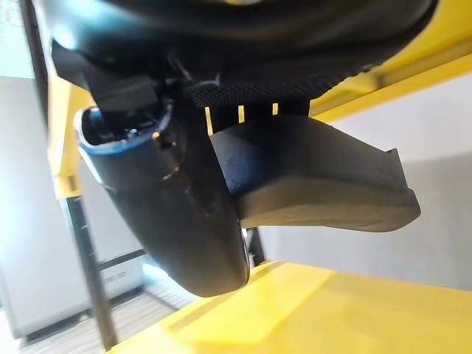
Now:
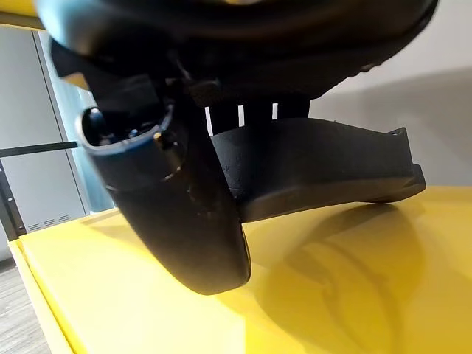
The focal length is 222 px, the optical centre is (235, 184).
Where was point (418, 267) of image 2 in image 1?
out of view
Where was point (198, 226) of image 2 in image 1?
on the gripper
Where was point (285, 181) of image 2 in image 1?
moved
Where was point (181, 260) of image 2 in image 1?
on the gripper
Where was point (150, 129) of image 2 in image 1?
on the gripper
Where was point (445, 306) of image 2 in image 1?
out of view
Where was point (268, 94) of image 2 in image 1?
on the gripper
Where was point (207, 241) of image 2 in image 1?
on the gripper
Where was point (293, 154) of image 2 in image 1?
moved
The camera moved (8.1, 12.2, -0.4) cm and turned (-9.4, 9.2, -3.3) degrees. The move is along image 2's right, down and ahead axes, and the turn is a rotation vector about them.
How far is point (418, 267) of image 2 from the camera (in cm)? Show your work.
Match in image 1: out of view, so can't triangulate
Depth ≈ 13.3 cm
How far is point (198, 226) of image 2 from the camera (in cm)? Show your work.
Match in image 1: it moves with the camera, so can't triangulate
Depth ≈ 6.5 cm
